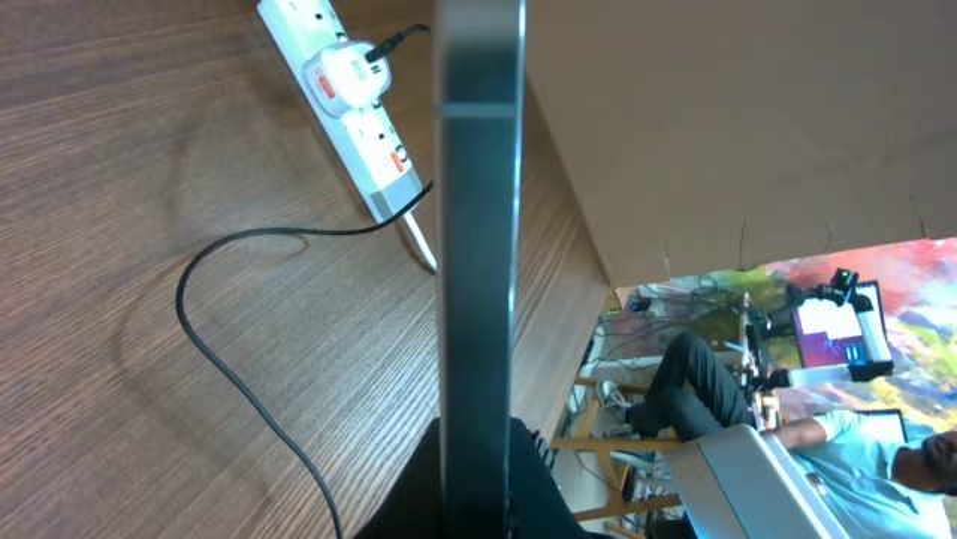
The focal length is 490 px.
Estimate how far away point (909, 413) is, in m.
2.308
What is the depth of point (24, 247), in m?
0.251
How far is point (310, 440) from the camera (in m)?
0.364
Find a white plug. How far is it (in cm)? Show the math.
Position in the image: (347, 81)
Edge pixels: (315, 96), (368, 61)
Apparent span = sqrt((368 - 315)**2 + (96 - 61)**2) = 64 px
Actual span ~ 5.0 cm
Depth = focal length * actual span / apparent span = 490 * 5.0 / 64 = 38.3 cm
